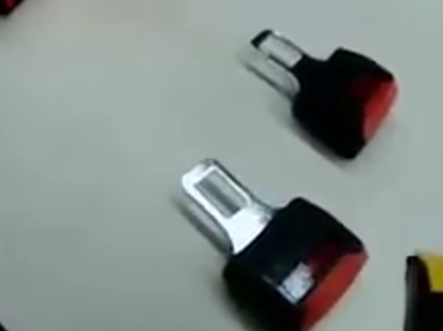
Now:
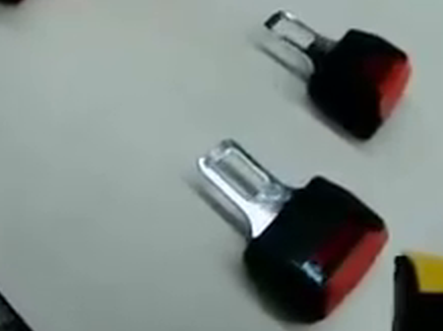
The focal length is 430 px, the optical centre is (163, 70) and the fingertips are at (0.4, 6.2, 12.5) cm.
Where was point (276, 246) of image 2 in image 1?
[255, 265]
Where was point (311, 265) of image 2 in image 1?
[289, 285]
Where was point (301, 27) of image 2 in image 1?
[288, 45]
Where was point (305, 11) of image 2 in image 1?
[294, 29]
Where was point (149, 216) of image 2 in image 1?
[132, 232]
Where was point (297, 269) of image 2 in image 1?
[275, 288]
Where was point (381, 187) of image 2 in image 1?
[361, 208]
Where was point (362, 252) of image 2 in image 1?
[341, 273]
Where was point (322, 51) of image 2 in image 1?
[308, 70]
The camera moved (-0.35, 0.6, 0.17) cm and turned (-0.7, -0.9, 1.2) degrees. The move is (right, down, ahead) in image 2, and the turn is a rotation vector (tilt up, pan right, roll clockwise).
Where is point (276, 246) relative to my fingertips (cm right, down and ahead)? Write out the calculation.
In image 1: (255, 265)
Lens distortion: too large to triangulate
Depth by eye ~ 15.3 cm
Right of the camera ~ 4.4 cm
Down from the camera ~ 6.8 cm
Offset = (right, down, depth) - fingertips = (4.4, 6.8, 15.3) - (0.4, 6.2, 12.5) = (4.0, 0.6, 2.8) cm
Is that point where the fingertips would close? no
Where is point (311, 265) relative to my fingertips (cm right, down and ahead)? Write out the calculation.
In image 1: (289, 285)
Lens distortion: too large to triangulate
Depth by eye ~ 14.4 cm
Right of the camera ~ 5.6 cm
Down from the camera ~ 7.4 cm
Offset = (right, down, depth) - fingertips = (5.6, 7.4, 14.4) - (0.4, 6.2, 12.5) = (5.2, 1.2, 1.9) cm
Is that point where the fingertips would close? no
